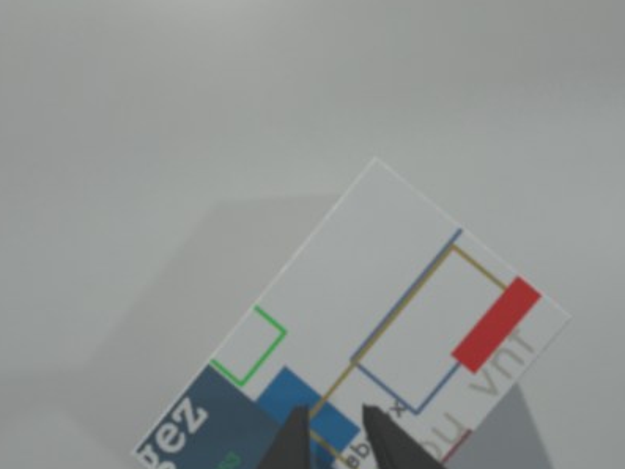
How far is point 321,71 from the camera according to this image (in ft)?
0.631

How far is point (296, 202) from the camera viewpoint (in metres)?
0.189

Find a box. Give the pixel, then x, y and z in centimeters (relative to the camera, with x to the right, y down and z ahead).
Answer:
[348, 343], at (1.2, 3.6, 11.7)

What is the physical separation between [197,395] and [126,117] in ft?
0.489

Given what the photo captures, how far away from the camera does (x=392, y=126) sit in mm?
190

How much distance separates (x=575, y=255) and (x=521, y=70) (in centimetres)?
9.6

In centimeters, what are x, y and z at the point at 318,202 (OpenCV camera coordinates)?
(0.4, -1.6, 18.9)

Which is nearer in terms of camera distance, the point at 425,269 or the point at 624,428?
the point at 425,269

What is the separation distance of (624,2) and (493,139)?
9.1 centimetres

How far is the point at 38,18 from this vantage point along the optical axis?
199 mm

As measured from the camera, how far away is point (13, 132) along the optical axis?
0.196m

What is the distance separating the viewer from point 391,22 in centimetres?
19.3

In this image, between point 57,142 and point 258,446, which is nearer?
point 258,446

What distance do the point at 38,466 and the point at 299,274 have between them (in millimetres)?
190

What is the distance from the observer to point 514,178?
0.611ft

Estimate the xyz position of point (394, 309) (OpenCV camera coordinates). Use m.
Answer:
(0.027, 0.024, 0.117)

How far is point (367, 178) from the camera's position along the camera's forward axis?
0.120m
